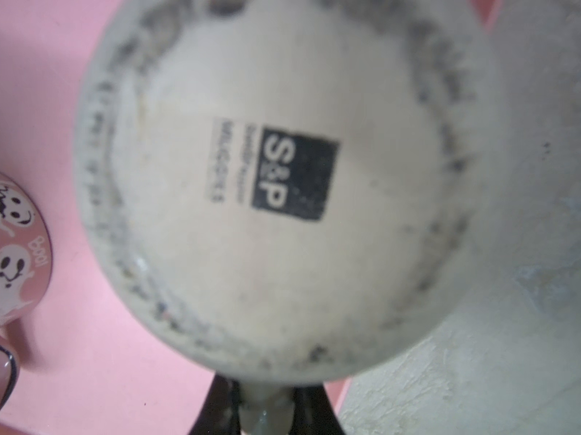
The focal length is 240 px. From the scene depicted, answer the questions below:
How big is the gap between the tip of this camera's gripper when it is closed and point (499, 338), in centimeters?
12.9

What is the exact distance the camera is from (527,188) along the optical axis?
0.129 meters

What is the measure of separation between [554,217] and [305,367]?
0.486 feet

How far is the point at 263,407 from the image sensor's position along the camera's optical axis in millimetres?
67

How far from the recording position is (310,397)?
6.6 cm

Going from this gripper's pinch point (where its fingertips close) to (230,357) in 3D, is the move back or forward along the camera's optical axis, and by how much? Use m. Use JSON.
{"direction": "back", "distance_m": 0.043}

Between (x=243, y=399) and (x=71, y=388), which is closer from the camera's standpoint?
(x=243, y=399)

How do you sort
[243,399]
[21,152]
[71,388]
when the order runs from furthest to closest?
[71,388] → [21,152] → [243,399]

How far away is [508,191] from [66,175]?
0.224 meters

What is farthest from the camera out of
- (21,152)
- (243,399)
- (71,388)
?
(71,388)

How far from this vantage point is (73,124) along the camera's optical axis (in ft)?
0.377

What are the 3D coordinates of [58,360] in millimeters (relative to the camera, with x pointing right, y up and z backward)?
(-143, -83, -137)

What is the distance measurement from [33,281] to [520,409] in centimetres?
27.1

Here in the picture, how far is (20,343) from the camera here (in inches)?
5.29

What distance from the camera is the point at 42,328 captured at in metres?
0.133

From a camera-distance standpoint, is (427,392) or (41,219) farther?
(427,392)

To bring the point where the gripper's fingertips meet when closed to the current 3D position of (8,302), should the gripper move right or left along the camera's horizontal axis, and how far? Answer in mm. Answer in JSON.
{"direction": "left", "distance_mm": 128}

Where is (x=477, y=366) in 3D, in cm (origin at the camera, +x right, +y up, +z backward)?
(9.9, -7.5, -14.4)

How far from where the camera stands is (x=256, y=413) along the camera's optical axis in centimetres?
6.7

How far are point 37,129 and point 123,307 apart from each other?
3.97 inches

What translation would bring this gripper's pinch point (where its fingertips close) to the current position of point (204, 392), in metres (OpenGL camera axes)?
(-0.039, -0.047, -0.047)

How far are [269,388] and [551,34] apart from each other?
0.174m

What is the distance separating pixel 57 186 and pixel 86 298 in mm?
62

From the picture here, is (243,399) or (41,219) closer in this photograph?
(243,399)

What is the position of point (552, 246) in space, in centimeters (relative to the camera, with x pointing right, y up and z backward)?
(12.6, -1.3, -13.4)

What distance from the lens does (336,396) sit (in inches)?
5.19

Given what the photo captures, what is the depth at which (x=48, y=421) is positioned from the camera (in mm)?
144
